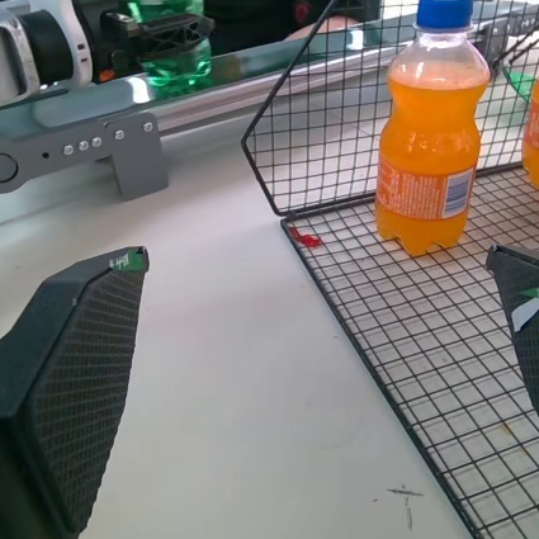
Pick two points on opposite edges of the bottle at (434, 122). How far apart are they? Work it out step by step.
Real span ~ 4.9 cm
Opposite edges: (391, 117), (475, 128)
Span in pixels = sqrt((475 - 391)**2 + (128 - 117)**2) = 85 px
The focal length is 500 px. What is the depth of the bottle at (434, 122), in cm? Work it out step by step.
Depth = focal length * real span / span in pixels = 500 * 4.9 / 85 = 28.8 cm
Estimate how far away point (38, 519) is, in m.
0.063
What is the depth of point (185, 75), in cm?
42.5
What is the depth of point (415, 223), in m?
0.321
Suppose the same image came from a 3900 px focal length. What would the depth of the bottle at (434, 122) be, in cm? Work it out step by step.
Depth = focal length * real span / span in pixels = 3900 * 4.9 / 85 = 224.8 cm
